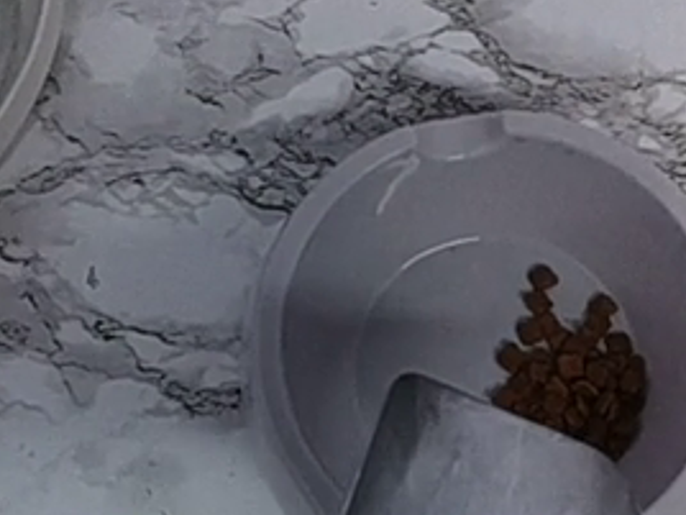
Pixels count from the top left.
**Question:** Give me the depth of the spot at pixel column 556, row 149.
**Answer:** About 24.8 cm

**Question:** For this photo, is the spot at pixel column 392, row 452 or the spot at pixel column 185, row 257 closer to the camera?
**Answer:** The spot at pixel column 392, row 452

**Question:** How far away from the viewer does the spot at pixel column 282, row 183 sit?
**Answer:** About 31.0 cm

**Question:** what is distance of the spot at pixel column 551, row 252 to the camera
**Answer:** About 28.1 cm

**Question:** What's the depth of the spot at pixel column 203, row 178 in this frame?
**Answer:** About 31.5 cm

